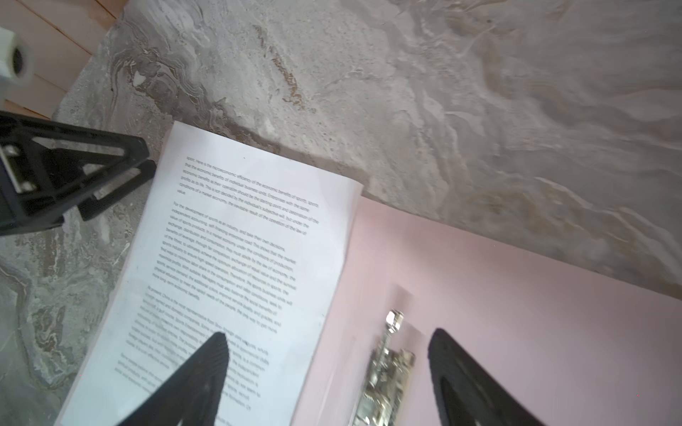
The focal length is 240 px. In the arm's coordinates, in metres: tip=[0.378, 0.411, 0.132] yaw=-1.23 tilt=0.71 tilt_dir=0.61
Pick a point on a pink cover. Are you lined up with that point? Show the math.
Pink cover: pixel (574, 336)
Spot straight below the gripper: (351, 302)
Gap right in the image ≈ 0.154 m
Gap up in the image ≈ -0.017 m
Image right, in the arm's axes = (cos(yaw), sin(yaw)) = (cos(-1.23), sin(-1.23)) = (0.334, -0.942)
Image up, in the arm's axes = (-sin(yaw), cos(yaw)) = (0.942, 0.334)
Move = gap right * image right + gap up * image up = 0.154 * (0.334, -0.942) + (-0.017) * (0.942, 0.334) = (0.035, -0.151) m
Goal = tip + move = (0.378, 0.411) + (0.035, -0.151) = (0.413, 0.260) m
Length of the move = sqrt(0.035^2 + (-0.151)^2) = 0.155 m
Lined up (within 0.02 m)? 0.155 >= 0.02, so no
